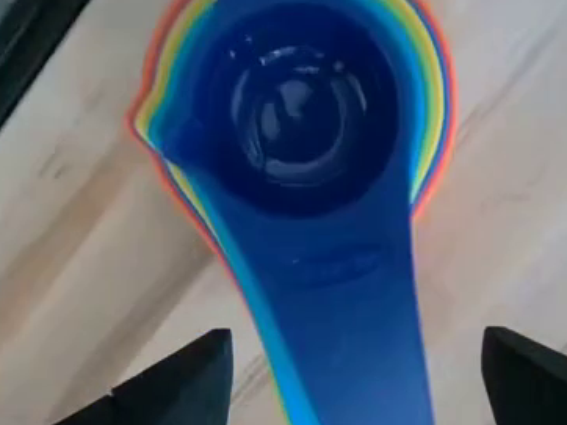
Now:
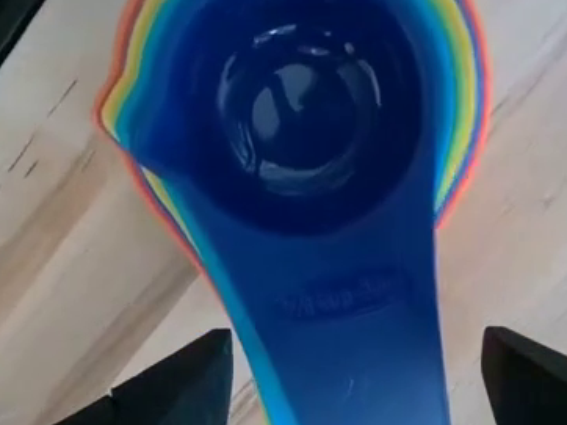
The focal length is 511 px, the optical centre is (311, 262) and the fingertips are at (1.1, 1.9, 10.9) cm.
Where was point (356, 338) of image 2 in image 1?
[347, 303]
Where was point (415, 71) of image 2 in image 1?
[392, 82]
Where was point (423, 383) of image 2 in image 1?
[403, 343]
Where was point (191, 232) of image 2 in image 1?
[209, 217]
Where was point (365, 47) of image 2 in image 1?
[352, 65]
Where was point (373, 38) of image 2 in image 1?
[357, 57]
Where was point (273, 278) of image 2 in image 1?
[276, 253]
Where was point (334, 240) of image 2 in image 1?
[326, 223]
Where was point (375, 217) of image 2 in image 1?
[357, 205]
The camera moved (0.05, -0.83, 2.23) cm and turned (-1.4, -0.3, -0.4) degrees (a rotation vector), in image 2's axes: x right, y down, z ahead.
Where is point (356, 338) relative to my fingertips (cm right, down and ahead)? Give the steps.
Same point in image 1: (347, 303)
Lens distortion: small
Without the rotation = (347, 303) rotated by (1.4, 0.3, 0.4) degrees = (349, 291)
Disparity in y = 291 − 338 = -47 px
Pixels from centre = 291 − 262 = 29 px
Depth = (focal length × move down − pixels from centre × move ahead) / disparity = (511 × (-0.83) − 29 × 2.23) / (-47) = (-424.13 − 64.67) / (-47) = -488.8 / (-47) = 10.4 cm
Right of the camera = (x − centre x) × depth / focal length = (356 − 311) × 10.4 / 511 = 0.9 cm
Down from the camera = (y − centre y) × depth / focal length = (338 − 262) × 10.4 / 511 = 1.5 cm
From the fingertips = (right, down, depth) − fingertips = (0.9, 1.5, 10.4) − (1.1, 1.9, 10.9) = (-0.2, -0.4, -0.5) cm
Between the fingers? yes
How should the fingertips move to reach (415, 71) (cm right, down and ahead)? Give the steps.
Same point in image 1: (392, 82)
Lens distortion: small
Without the rotation = (392, 82) rotated by (1.4, 0.3, 0.4) degrees = (397, 68)
Disparity in x = 397 − 415 = -18 px
Pixels from centre = 397 − 311 = 86 px
Depth = (focal length × move right − pixels from centre × move ahead) / disparity = (511 × 0.05 − 86 × 2.23) / (-18) = (25.55 − 191.78) / (-18) = -166.23 / (-18) = 9.2 cm
Right of the camera = (x − centre x) × depth / focal length = (415 − 311) × 9.2 / 511 = 1.9 cm
Down from the camera = (y − centre y) × depth / focal length = (71 − 262) × 9.2 / 511 = -3.4 cm
From the fingertips = (right, down, depth) − fingertips = (1.9, -3.4, 9.2) − (1.1, 1.9, 10.9) = (0.8, -5.3, -1.7) cm
Between the fingers? no
